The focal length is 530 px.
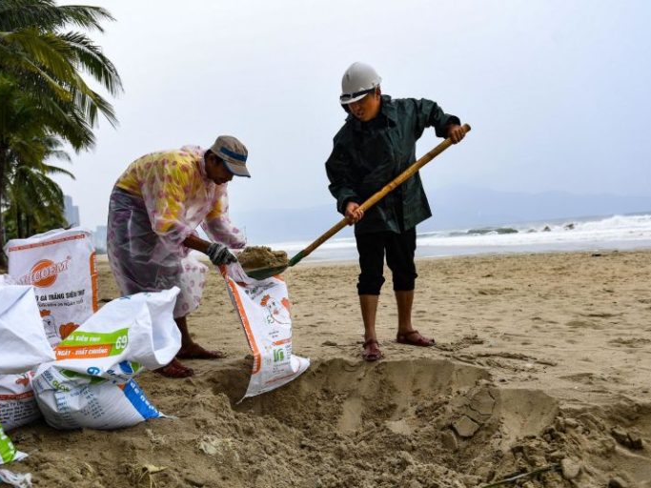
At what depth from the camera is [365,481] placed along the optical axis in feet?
6.23

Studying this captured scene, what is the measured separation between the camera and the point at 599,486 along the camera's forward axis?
179 cm

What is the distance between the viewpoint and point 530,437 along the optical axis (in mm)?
2020

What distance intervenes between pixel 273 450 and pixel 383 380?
0.85 meters

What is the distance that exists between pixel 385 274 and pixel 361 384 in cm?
574

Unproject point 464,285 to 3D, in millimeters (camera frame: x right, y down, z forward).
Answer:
(1663, 496, 6388)

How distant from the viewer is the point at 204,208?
2.92 metres

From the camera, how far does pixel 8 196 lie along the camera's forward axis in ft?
81.5

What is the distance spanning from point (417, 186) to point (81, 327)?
6.65ft

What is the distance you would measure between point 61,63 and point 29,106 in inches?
287

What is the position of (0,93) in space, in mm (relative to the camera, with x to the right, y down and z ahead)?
(-9263, -4278, 14943)

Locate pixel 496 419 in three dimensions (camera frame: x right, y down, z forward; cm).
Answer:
(69, 71, 217)

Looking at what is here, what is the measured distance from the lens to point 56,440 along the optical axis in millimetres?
1770

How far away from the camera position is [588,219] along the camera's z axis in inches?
1456

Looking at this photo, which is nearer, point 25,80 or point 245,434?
point 245,434

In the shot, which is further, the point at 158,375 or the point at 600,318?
the point at 600,318

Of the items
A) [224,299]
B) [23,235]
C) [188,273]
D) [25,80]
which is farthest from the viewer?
[23,235]

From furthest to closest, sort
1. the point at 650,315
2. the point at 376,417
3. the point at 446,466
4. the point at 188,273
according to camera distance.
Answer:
the point at 650,315 > the point at 188,273 > the point at 376,417 > the point at 446,466

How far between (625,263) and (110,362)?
25.9ft

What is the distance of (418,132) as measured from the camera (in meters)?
3.18

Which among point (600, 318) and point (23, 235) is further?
point (23, 235)

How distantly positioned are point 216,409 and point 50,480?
773 mm

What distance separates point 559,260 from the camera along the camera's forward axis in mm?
9203
